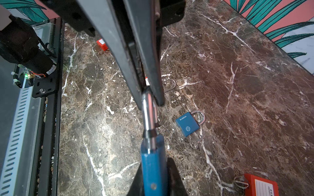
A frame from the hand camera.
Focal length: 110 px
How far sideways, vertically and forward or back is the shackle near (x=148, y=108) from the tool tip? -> The fingertips need to go 0.003 m to the left, 0.055 m up and 0.006 m back.
